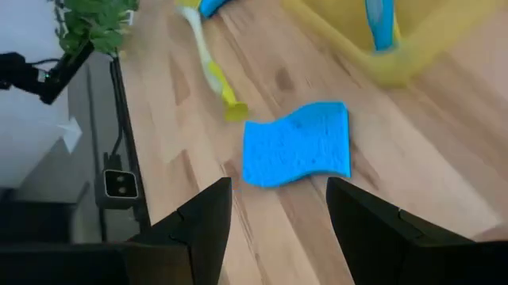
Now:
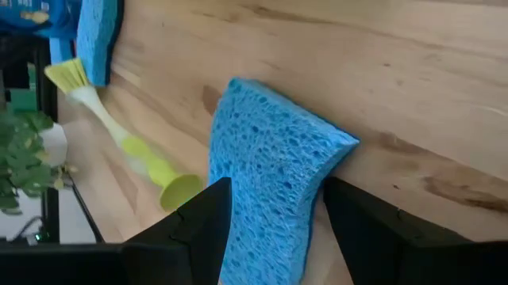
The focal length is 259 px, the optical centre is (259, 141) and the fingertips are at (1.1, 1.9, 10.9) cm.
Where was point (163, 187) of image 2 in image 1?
[229, 104]
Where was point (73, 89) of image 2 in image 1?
[186, 6]
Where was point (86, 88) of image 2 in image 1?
[195, 11]
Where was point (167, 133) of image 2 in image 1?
[239, 77]
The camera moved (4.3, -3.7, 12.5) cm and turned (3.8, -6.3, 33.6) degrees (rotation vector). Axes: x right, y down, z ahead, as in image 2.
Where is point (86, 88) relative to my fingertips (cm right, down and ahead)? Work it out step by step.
Same point in image 1: (195, 11)
Lens distortion: small
Without the rotation = (195, 11) rotated by (-3.8, 6.3, -33.6) degrees = (172, 80)
Shift in x = 172 - 86 = 86 px
Pixels from centre = 172 - 259 = -87 px
Depth = (focal length * move right - pixels from centre * move ahead) / shift = (259 * 4.3 - (-87) * 12.5) / 86 = (1113.7 - (-1087.5)) / 86 = 2201.2 / 86 = 25.6 cm
Right of the camera ~ -17.2 cm
Down from the camera ~ -5.4 cm
From the fingertips = (right, down, depth) - fingertips = (-17.2, -5.4, 25.6) - (1.1, 1.9, 10.9) = (-18.3, -7.3, 14.7) cm
Between the fingers? no
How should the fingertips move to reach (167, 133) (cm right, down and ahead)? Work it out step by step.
Same point in image 1: (239, 77)
Lens distortion: small
Without the rotation = (239, 77) rotated by (-3.8, 6.3, -33.6) degrees = (239, 108)
Shift in x = 239 - 167 = 72 px
Pixels from centre = 239 - 259 = -20 px
Depth = (focal length * move right - pixels from centre * move ahead) / shift = (259 * 4.3 - (-20) * 12.5) / 72 = (1113.7 - (-250)) / 72 = 1363.7 / 72 = 18.9 cm
Right of the camera = (x - centre x) * depth / focal length = (167 - 259) * 18.9 / 259 = -6.7 cm
Down from the camera = (y - centre y) * depth / focal length = (133 - 141) * 18.9 / 259 = -0.6 cm
From the fingertips = (right, down, depth) - fingertips = (-6.7, -0.6, 18.9) - (1.1, 1.9, 10.9) = (-7.8, -2.5, 8.0) cm
Between the fingers? no
